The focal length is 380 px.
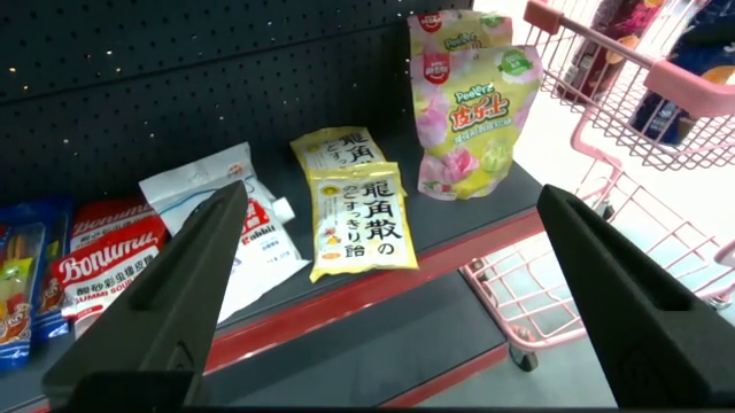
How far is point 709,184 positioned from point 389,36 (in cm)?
154.1

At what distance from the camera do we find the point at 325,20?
1.711 feet

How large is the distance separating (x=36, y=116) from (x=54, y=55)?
8.2cm

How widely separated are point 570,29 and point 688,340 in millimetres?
532

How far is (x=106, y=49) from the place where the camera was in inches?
17.22

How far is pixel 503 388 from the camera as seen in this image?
847 millimetres

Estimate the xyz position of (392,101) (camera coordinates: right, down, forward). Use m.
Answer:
(0.044, -0.199, 0.660)

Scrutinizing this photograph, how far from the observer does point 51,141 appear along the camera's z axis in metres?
0.475

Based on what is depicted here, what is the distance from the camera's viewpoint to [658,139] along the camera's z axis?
0.447 meters

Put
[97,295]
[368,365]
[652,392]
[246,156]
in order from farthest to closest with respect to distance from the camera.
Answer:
[368,365] → [246,156] → [97,295] → [652,392]

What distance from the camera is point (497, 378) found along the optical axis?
2.823 feet

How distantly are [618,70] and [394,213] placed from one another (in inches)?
13.94

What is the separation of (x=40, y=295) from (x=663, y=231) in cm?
162.8

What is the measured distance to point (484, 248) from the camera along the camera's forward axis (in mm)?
535

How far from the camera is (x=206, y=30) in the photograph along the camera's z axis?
1.535 feet

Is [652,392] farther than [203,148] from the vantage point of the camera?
No

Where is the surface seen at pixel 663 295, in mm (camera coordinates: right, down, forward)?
(67, 18, 85)

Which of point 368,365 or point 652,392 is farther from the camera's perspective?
point 368,365

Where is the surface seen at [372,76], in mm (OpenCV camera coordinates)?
(9, -226, 612)

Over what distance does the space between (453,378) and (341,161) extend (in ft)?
1.713

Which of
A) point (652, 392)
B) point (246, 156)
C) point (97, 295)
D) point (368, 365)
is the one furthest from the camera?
point (368, 365)

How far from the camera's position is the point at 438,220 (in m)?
0.526

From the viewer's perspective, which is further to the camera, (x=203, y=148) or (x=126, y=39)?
(x=203, y=148)
